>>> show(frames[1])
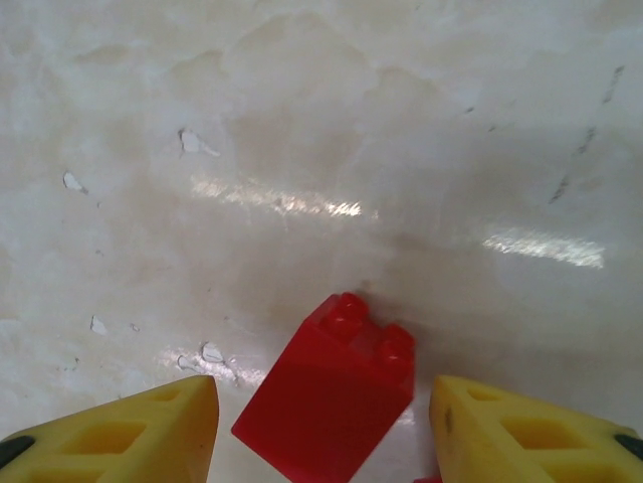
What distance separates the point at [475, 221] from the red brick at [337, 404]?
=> 0.063 m
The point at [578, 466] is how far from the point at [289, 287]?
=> 0.088 m
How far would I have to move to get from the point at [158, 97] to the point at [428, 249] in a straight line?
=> 0.103 m
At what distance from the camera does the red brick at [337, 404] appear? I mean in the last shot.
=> 0.095 m
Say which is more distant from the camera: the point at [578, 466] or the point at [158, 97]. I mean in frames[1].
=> the point at [158, 97]
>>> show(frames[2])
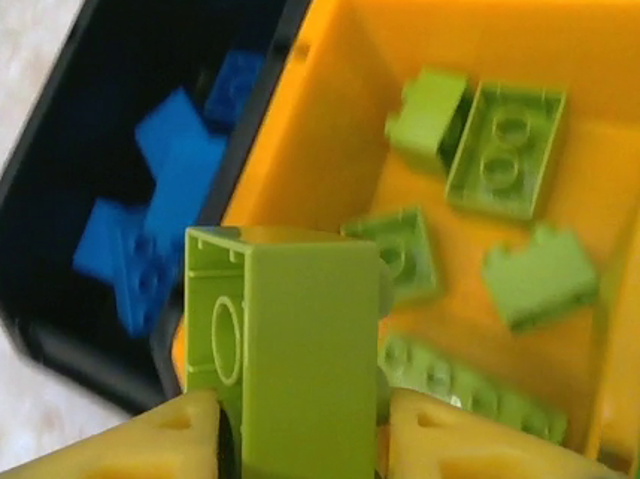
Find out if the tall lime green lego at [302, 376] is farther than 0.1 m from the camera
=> no
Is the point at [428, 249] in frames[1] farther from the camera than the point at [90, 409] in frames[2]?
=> no
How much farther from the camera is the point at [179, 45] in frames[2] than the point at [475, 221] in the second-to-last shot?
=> 0.174 m
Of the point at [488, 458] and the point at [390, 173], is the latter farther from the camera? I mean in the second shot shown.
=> yes
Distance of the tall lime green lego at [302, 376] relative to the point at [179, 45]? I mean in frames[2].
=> 0.248 m
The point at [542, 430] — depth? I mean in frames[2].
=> 0.182 m
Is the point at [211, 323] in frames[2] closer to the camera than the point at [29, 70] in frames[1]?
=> yes
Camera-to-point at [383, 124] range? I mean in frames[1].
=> 0.118 m
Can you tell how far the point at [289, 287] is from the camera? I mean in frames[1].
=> 0.128 m
